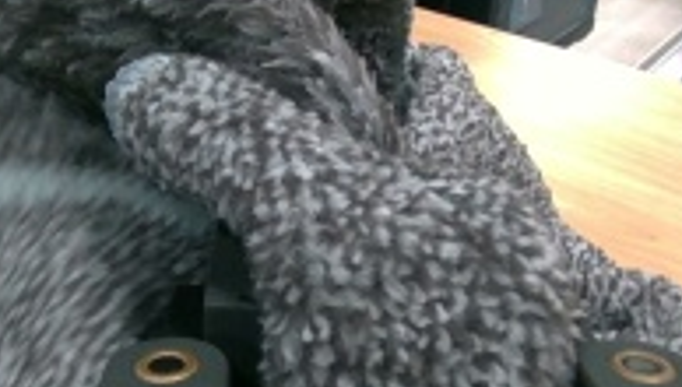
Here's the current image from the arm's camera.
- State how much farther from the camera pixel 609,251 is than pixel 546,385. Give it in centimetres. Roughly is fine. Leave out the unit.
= 30
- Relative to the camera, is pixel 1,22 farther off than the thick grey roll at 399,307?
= yep
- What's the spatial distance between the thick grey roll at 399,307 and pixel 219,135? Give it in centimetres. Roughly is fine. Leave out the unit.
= 3
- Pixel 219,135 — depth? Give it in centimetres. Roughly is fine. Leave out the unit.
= 8
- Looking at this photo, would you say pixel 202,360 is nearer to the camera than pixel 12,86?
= yep
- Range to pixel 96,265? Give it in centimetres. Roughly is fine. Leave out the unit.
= 9
